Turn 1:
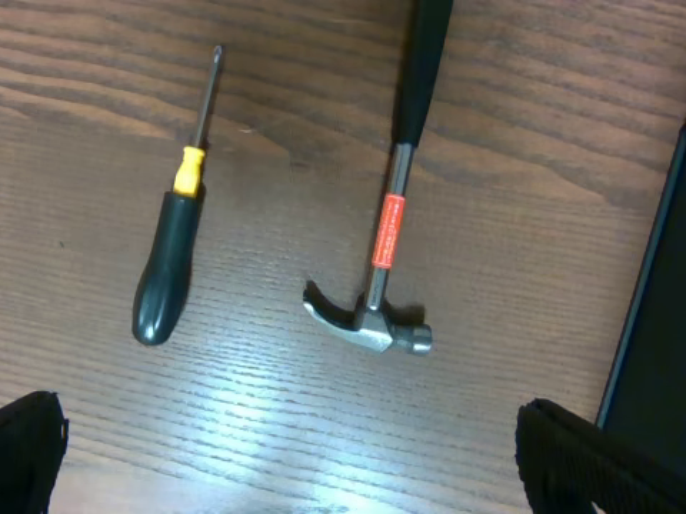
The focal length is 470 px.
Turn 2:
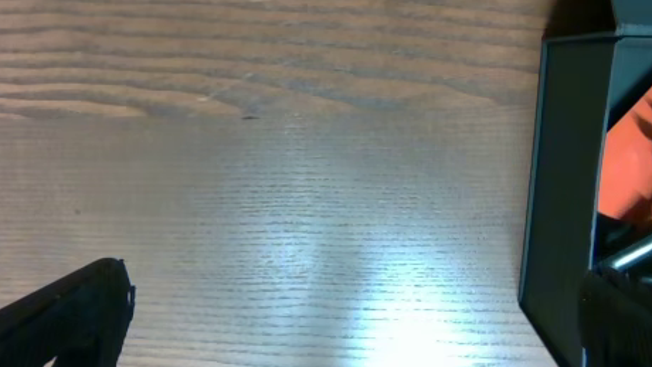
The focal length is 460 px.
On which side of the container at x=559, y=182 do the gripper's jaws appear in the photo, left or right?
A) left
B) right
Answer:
A) left
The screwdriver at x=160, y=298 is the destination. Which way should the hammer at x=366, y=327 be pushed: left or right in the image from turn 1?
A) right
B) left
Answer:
B) left
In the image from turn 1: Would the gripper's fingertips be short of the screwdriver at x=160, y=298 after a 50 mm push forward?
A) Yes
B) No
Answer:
A) Yes
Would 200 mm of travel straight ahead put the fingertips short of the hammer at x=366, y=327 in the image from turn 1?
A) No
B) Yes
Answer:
A) No
